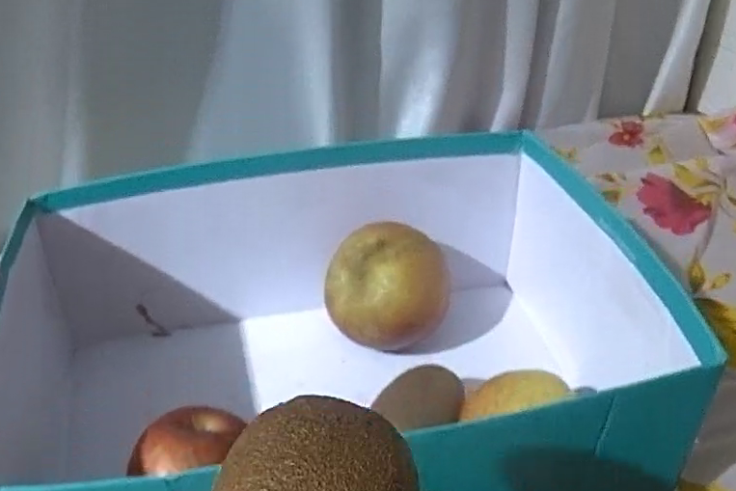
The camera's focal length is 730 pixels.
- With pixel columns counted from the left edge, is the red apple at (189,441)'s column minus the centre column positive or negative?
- Negative.
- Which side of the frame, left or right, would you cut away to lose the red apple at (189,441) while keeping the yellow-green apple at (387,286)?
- Left.
